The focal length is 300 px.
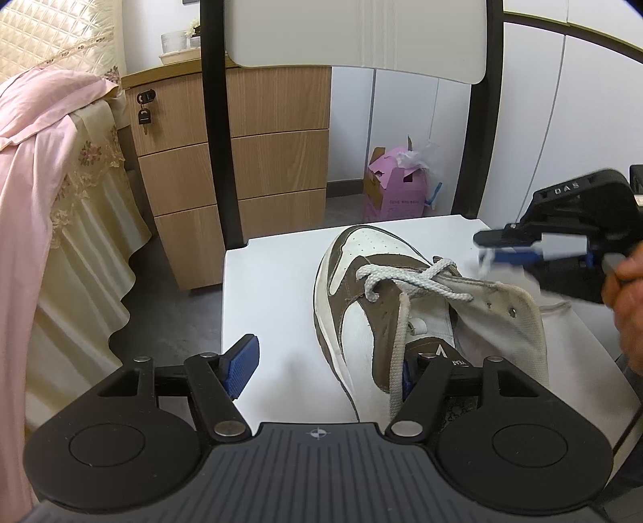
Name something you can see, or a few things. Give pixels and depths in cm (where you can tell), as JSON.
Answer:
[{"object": "brown-and-white leather sneaker", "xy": [386, 306]}, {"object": "white chair seat", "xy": [265, 289], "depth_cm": 27.4}]

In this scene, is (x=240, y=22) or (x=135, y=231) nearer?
(x=240, y=22)

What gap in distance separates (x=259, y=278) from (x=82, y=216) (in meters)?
0.42

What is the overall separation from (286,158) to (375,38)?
397 mm

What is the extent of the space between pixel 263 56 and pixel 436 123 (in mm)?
639

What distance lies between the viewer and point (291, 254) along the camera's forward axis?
1.022 feet

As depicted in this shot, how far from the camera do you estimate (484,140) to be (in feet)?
1.05

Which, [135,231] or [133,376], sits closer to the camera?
[133,376]

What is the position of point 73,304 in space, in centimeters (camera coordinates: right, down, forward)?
(-39.5, 5.7, 36.7)

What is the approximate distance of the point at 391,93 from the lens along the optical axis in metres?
0.87

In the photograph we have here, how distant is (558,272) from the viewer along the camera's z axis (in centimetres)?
18.2

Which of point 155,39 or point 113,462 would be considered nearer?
point 113,462

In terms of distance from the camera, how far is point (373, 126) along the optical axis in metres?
1.04

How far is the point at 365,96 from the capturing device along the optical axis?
987 millimetres

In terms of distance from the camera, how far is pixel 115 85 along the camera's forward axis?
1.839 feet

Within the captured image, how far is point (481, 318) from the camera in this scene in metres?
0.14

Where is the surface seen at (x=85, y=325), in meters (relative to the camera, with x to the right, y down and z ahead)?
(-0.387, 0.094, 0.387)

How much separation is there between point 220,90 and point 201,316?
631 mm
